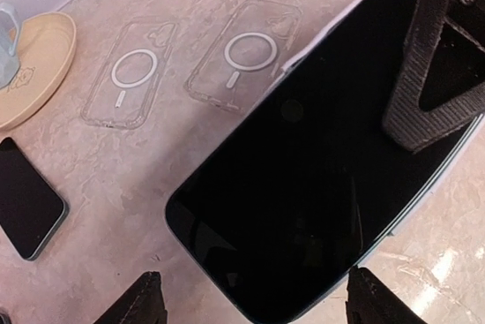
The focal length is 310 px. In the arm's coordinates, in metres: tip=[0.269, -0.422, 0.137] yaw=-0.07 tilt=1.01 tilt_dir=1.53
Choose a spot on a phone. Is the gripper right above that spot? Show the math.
Phone: pixel (27, 208)
Where the gripper would land: (257, 288)
Error right in the picture ≈ -0.222 m
Error up in the picture ≈ 0.060 m
Picture right, in the arm's axes = (cos(yaw), sin(yaw)) = (cos(-0.07), sin(-0.07)) = (0.998, -0.070)
Picture up, in the arm's axes = (-sin(yaw), cos(yaw)) = (0.070, 0.998)
Move = error right × picture right + error up × picture up = -0.222 × (0.998, -0.070) + 0.060 × (0.070, 0.998) = (-0.217, 0.075) m
Goal = tip + move = (0.269, -0.422) + (-0.217, 0.075) = (0.052, -0.347) m
Distance to move = √((-0.217)² + 0.075²) = 0.230 m
Lined up (within 0.02 m)? 0.230 ≥ 0.02, so no
